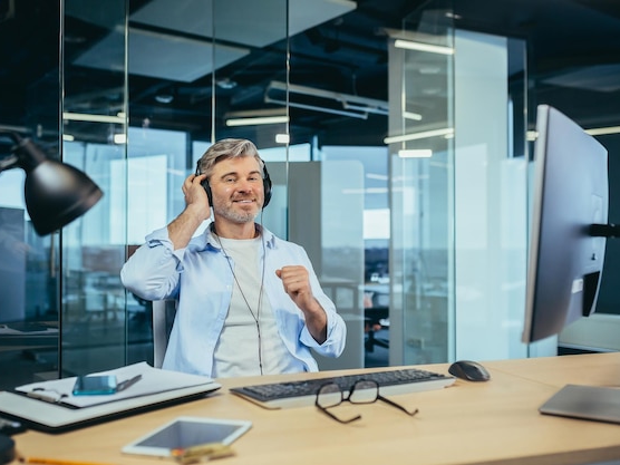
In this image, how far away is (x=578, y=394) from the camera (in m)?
1.41

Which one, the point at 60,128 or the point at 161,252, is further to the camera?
the point at 60,128

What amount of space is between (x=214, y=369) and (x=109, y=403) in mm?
802

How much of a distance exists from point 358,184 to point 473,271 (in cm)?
174

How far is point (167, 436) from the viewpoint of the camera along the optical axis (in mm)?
1034

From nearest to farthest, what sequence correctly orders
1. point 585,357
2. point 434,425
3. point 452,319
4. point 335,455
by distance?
point 335,455 → point 434,425 → point 585,357 → point 452,319

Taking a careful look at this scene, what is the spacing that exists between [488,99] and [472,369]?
351cm

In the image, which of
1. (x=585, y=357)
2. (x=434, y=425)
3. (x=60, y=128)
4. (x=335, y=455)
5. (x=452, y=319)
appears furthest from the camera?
(x=452, y=319)

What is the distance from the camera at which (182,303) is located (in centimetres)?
204

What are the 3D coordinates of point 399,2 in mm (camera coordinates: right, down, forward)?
(698, -1789, 4878)

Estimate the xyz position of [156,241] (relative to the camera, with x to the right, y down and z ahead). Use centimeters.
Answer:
(-50, 3, 205)

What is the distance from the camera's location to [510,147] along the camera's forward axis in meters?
4.79

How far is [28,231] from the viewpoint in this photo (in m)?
2.76

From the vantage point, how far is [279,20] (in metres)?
3.83

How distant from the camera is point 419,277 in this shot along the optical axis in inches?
181

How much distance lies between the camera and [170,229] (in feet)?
6.94

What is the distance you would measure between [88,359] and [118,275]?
502 millimetres

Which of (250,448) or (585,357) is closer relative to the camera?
(250,448)

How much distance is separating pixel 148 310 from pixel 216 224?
1.20m

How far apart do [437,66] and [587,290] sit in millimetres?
3393

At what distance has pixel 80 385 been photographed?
4.11 ft

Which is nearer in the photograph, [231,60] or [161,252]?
[161,252]

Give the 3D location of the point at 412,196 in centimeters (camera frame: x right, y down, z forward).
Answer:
(76, -27, 466)
